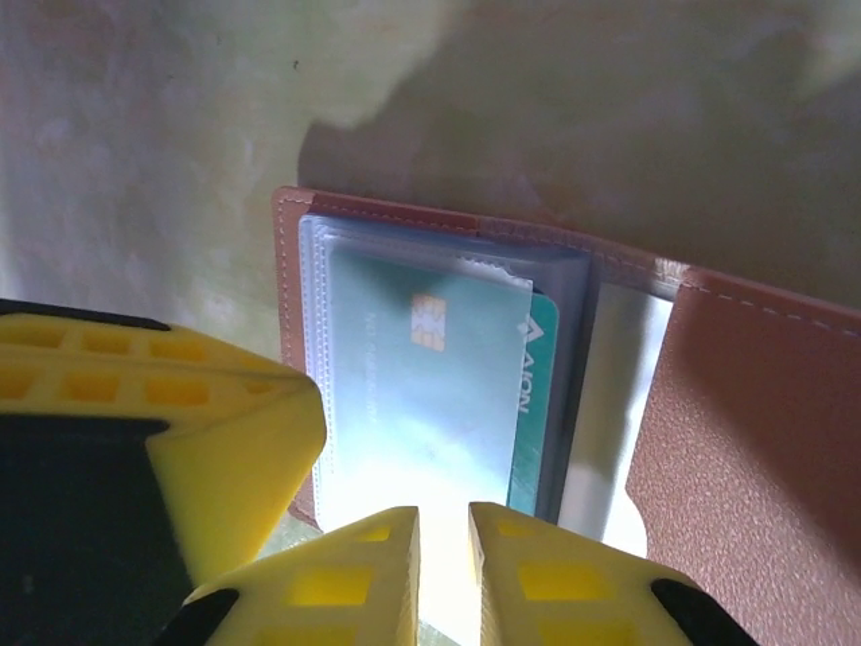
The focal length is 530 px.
[request] If the teal credit card seen at [542, 326] were pushed sideways until it fit snugly against the wallet seen at [719, 420], which way would it travel in the photo, left or right?
[reply] right
[request] If columns are counted from the image's left edge, is the wallet seen at [719, 420]'s column number minus the teal credit card seen at [542, 326]'s negative or positive?
[reply] positive
